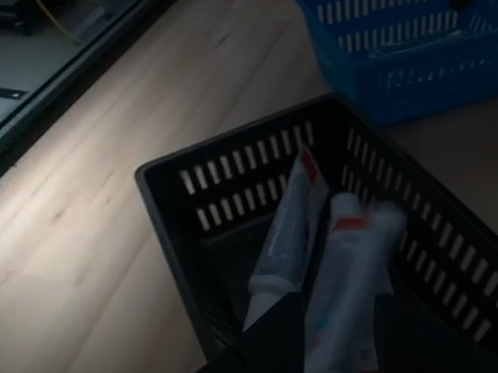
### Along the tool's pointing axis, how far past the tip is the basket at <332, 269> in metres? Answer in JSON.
{"result_m": 0.086}

